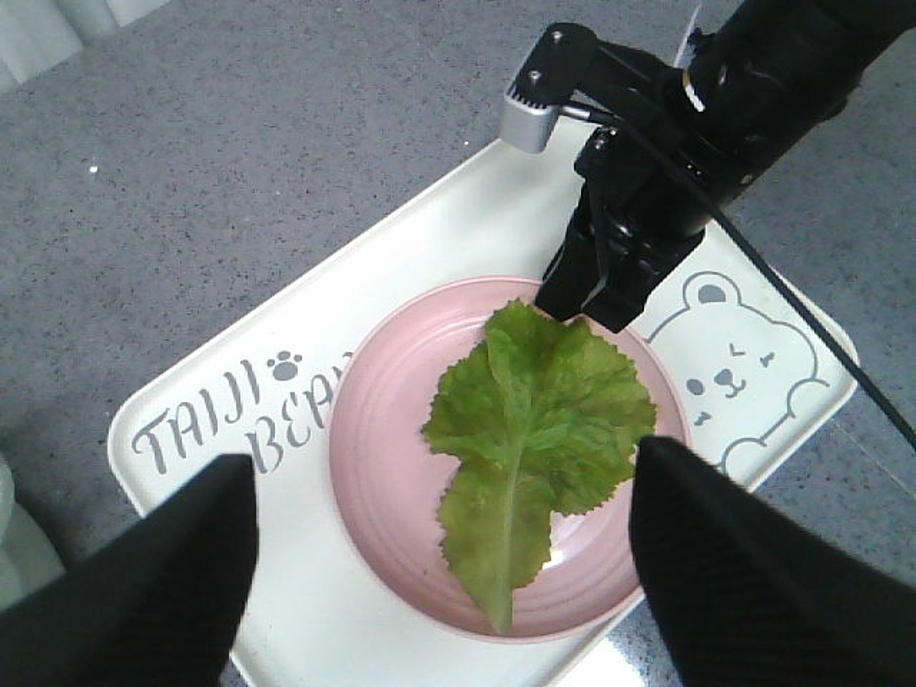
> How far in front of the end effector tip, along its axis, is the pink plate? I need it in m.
0.244 metres forward.
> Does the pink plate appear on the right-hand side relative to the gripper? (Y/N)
N.
